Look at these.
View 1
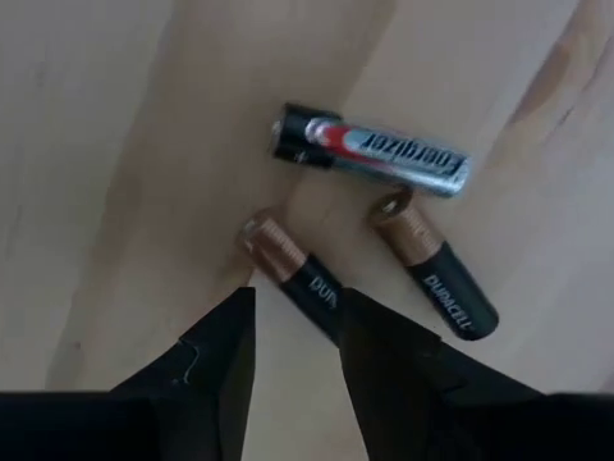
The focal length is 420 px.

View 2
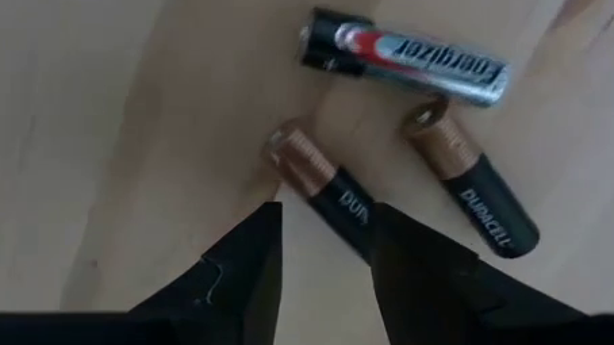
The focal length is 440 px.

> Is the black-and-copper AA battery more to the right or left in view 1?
right
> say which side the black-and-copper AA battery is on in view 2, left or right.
right
